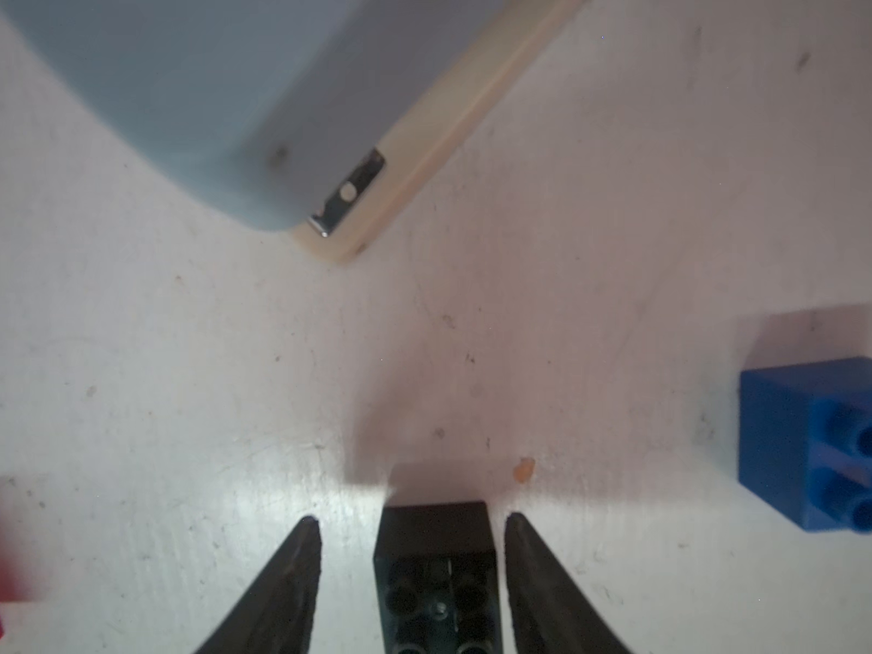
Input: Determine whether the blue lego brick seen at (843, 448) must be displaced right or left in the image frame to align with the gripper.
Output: Left.
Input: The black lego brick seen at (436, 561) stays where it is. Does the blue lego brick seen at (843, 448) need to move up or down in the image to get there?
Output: Down.
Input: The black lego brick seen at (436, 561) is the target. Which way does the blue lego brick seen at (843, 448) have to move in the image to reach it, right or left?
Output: Left.
